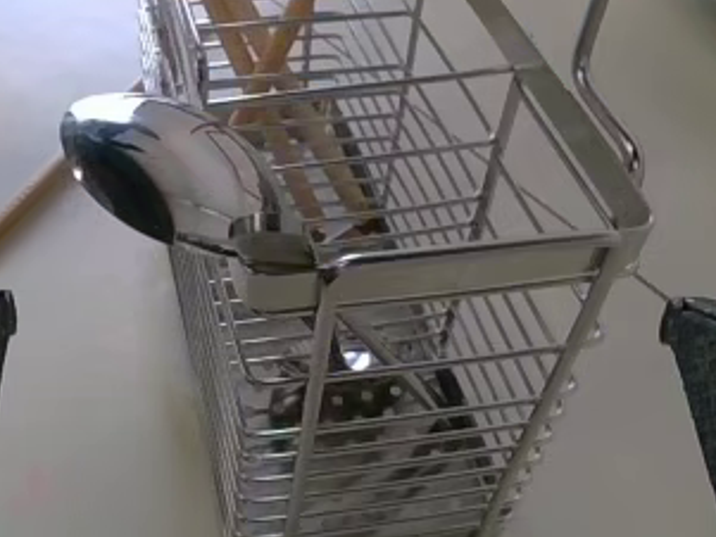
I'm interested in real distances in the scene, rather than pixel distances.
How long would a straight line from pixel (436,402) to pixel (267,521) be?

62mm

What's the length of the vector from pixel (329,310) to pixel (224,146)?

36mm

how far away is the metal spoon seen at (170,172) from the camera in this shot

169mm

